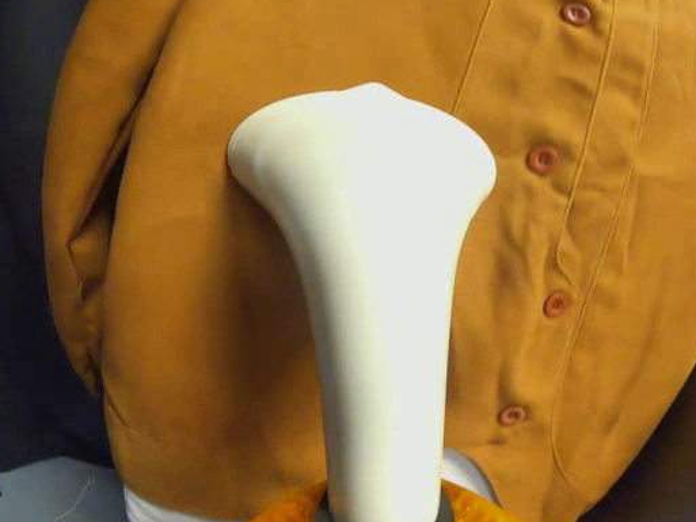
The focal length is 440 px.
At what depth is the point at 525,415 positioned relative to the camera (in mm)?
219

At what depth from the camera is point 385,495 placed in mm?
100

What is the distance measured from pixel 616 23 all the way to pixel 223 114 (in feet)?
0.66

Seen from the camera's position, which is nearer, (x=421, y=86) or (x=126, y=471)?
(x=421, y=86)

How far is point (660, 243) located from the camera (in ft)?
0.66

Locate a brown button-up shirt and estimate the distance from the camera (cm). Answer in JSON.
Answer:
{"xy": [326, 68], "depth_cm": 17.5}

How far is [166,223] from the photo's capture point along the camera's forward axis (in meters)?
0.18

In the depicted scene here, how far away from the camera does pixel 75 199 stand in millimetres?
198

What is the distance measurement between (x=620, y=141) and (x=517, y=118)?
2.29 inches

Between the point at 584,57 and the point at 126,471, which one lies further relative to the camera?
the point at 126,471

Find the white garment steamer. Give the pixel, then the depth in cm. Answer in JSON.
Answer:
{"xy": [373, 339], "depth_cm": 11.1}

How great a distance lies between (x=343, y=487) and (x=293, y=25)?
198 mm

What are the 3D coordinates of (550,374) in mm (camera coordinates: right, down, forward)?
(108, 69, 214)

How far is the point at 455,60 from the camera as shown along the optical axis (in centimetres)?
17.8

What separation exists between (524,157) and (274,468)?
0.730ft

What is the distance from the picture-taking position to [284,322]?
0.647 ft

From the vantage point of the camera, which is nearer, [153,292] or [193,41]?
[193,41]

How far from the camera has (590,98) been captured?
0.587 feet

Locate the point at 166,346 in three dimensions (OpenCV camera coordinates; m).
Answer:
(-0.087, 0.044, 0.196)
